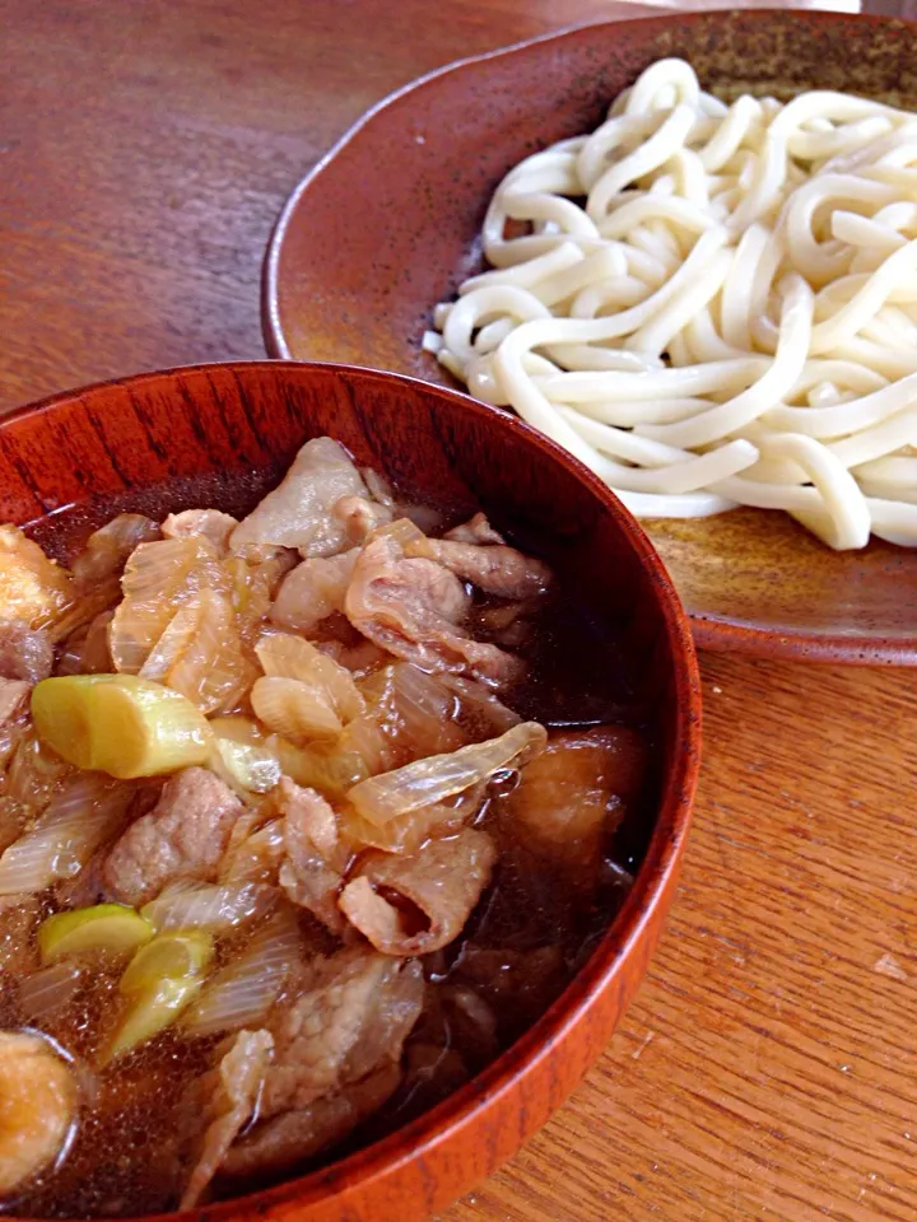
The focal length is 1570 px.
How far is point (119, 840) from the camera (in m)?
0.27
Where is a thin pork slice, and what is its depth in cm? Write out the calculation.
Pixel: (312, 1125)
Edges: (226, 1172), (400, 1077)
Span in the image = sqrt((400 - 226)**2 + (1172 - 1077)**2) = 198 px
Actual span ~ 3.0 cm
Distance from the camera = focal length * actual span / span in the image = 1570 * 3.0 / 198 = 23.8 cm
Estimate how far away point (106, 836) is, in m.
0.27
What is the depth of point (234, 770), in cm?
27.0
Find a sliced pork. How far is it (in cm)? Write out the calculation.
Pixel: (223, 1108)
Edges: (180, 1208), (255, 1031)
Span in the image = sqrt((255 - 180)**2 + (1208 - 1031)**2) = 192 px
Actual span ~ 2.9 cm
Distance from the camera = focal length * actual span / span in the image = 1570 * 2.9 / 192 = 23.7 cm
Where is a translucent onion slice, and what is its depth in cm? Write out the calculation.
Pixel: (445, 773)
Edges: (355, 808), (547, 735)
Span in the image = sqrt((547 - 355)**2 + (808 - 735)**2) = 205 px
Actual span ~ 3.5 cm
Distance from the camera = focal length * actual span / span in the image = 1570 * 3.5 / 205 = 26.8 cm
